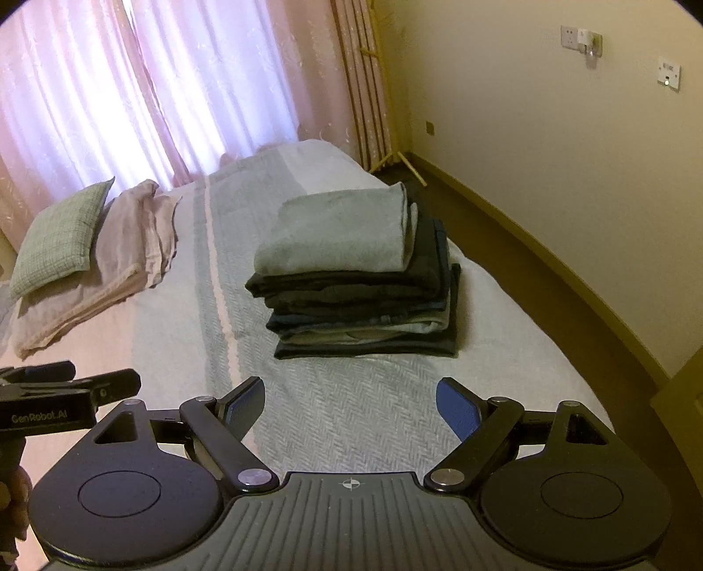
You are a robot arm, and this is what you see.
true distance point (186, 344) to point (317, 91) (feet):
6
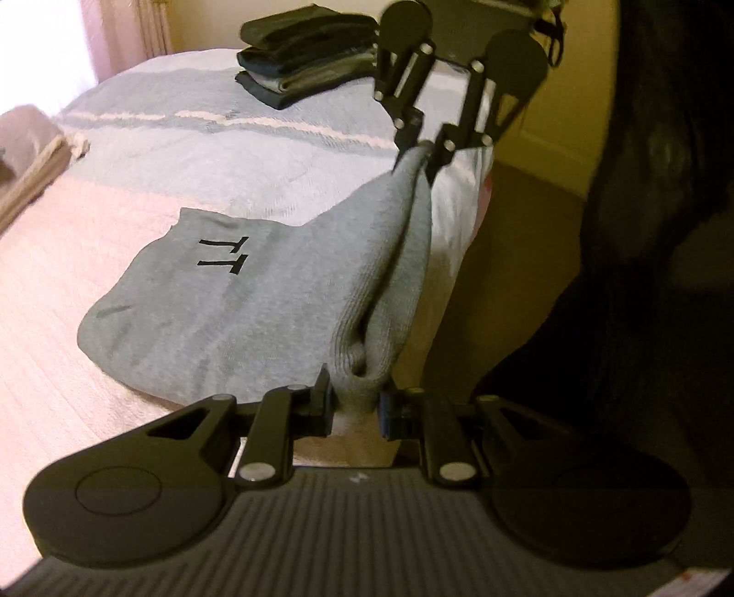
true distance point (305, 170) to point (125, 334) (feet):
1
